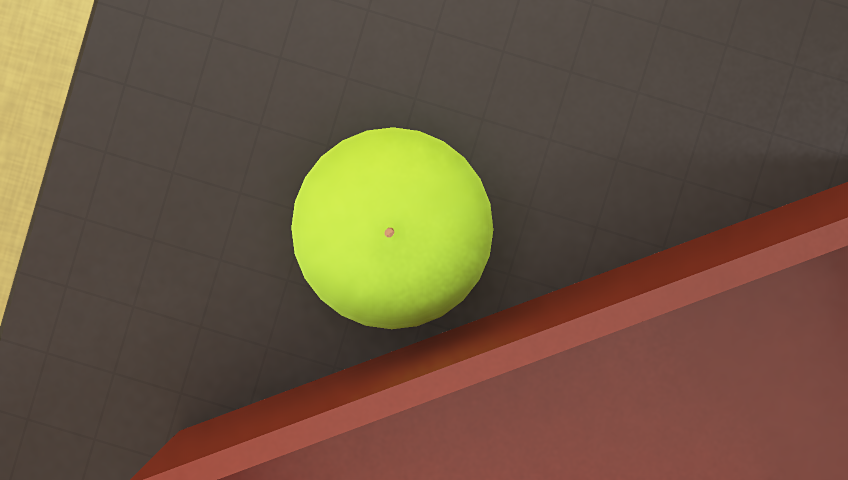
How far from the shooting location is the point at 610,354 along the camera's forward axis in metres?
0.394

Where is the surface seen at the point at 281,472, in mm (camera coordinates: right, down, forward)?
(-47, 77, 396)

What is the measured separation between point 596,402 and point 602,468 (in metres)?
0.022

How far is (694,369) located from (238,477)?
0.155 metres

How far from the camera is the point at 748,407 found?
395mm

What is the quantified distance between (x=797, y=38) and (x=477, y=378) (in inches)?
6.50

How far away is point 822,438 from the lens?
1.296 feet

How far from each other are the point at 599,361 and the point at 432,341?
5.6 cm

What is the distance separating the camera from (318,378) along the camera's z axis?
39.7cm

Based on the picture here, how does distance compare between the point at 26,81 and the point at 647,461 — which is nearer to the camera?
the point at 647,461

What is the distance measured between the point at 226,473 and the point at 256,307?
84 mm

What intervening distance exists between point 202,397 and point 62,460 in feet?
0.168

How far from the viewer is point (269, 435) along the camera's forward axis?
0.322m

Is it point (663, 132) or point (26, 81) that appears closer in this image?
point (663, 132)

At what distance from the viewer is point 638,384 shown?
1.293 feet

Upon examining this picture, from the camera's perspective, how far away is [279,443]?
1.058 feet

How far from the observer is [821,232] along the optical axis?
320 mm

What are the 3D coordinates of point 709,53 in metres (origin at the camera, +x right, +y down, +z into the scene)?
(0.094, -0.061, 0.392)

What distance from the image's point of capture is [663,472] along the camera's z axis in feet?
1.298

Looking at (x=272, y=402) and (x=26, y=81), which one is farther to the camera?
(x=26, y=81)

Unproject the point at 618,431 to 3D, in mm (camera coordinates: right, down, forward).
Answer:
(64, 63, 395)
